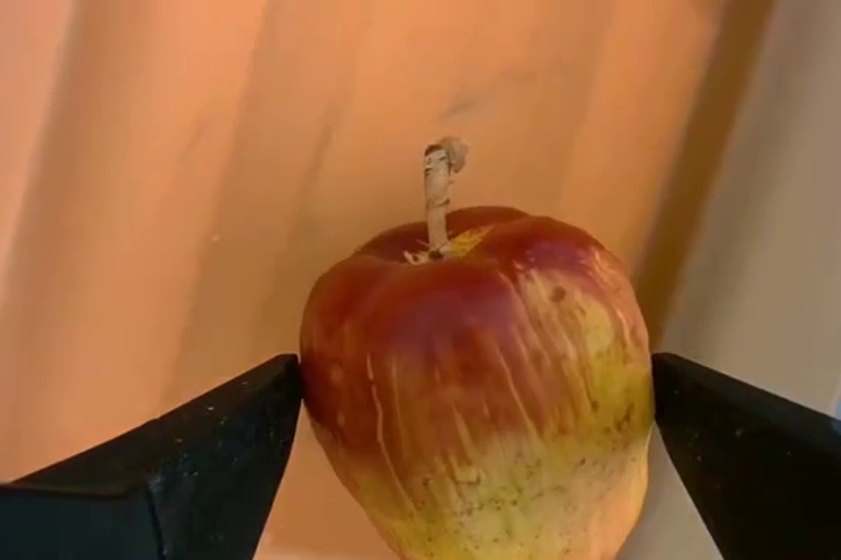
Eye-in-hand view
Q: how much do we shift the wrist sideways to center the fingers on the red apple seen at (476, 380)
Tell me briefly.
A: Approximately 0.3 centimeters left.
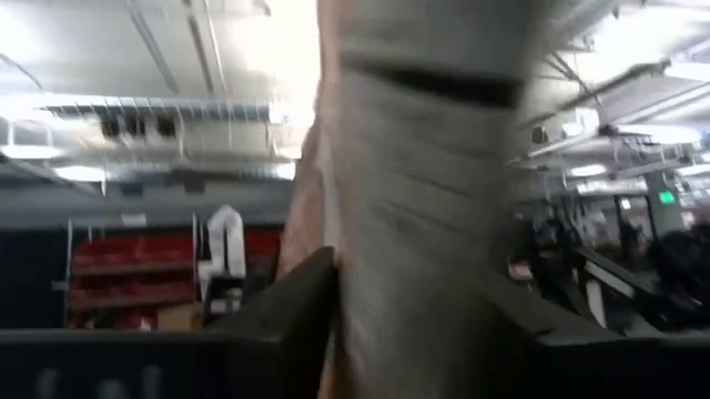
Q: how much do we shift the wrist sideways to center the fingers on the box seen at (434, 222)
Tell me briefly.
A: Approximately 0.7 centimeters right.
